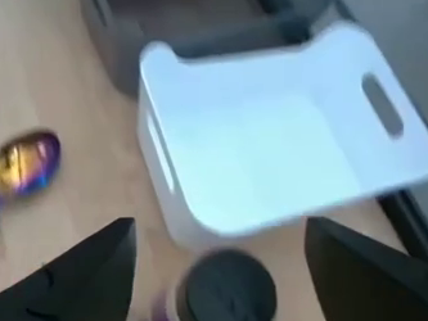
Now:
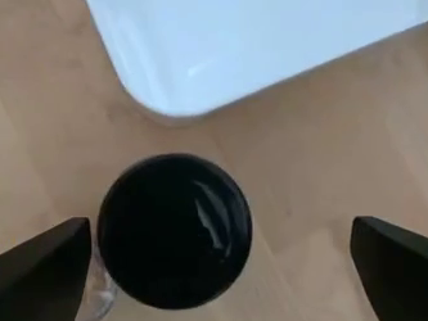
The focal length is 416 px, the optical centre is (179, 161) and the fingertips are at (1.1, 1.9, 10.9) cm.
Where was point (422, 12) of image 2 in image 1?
[360, 187]
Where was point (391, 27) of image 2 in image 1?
[346, 193]
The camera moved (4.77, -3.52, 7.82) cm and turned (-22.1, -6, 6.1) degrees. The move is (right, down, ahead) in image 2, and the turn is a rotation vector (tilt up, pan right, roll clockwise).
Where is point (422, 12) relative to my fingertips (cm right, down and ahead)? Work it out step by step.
In image 1: (360, 187)
Lens distortion: small, but the shift is too small to rely on once the turn is undone
Depth by eye ≈ 15.8 cm
Right of the camera = (x - centre x) × depth / focal length = (422 - 179) × 15.8 / 416 = 9.2 cm
Down from the camera = (y - centre y) × depth / focal length = (12 - 161) × 15.8 / 416 = -5.7 cm
From the fingertips = (right, down, depth) - fingertips = (9.2, -5.7, 15.8) - (1.1, 1.9, 10.9) = (8.1, -7.6, 4.9) cm
Between the fingers? no
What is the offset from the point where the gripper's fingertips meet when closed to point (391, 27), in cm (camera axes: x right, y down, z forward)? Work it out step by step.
In image 1: (346, 193)
Lens distortion: small, but the shift is too small to rely on once the turn is undone
Depth by eye ≈ 15.5 cm
Right of the camera = (x - centre x) × depth / focal length = (391 - 179) × 15.5 / 416 = 7.9 cm
Down from the camera = (y - centre y) × depth / focal length = (27 - 161) × 15.5 / 416 = -5.0 cm
From the fingertips = (right, down, depth) - fingertips = (7.9, -5.0, 15.5) - (1.1, 1.9, 10.9) = (6.8, -6.9, 4.6) cm
Between the fingers? no
